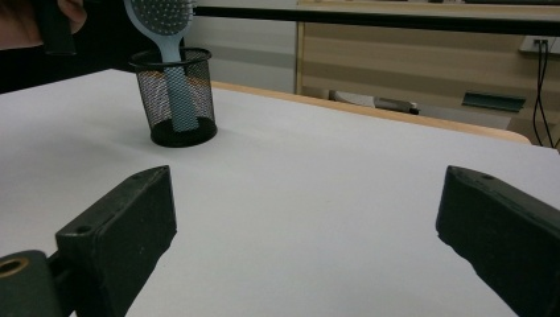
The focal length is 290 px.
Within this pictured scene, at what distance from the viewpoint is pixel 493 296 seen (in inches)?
6.96

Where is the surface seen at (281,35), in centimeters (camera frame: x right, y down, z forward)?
(1.3, -63.6, 147.8)

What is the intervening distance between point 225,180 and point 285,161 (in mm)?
71

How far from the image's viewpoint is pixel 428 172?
0.976ft

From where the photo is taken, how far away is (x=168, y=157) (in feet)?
1.044

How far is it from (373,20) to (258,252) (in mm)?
1035

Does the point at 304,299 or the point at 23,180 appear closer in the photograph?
the point at 304,299

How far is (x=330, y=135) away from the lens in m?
0.372

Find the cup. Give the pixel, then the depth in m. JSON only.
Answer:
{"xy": [175, 105], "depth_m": 0.316}

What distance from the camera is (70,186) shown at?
26.9 cm

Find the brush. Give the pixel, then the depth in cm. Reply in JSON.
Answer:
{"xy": [168, 40], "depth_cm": 31.9}

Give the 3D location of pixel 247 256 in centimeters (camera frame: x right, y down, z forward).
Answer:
(-2.2, 6.9, 20.1)

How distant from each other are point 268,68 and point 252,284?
1.524 m

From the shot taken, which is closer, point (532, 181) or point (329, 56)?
point (532, 181)

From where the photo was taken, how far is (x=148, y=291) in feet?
0.580

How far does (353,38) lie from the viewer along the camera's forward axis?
1352 mm

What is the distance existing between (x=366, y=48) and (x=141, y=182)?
1446 millimetres

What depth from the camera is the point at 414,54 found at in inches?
49.96

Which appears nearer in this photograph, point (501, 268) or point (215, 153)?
point (501, 268)
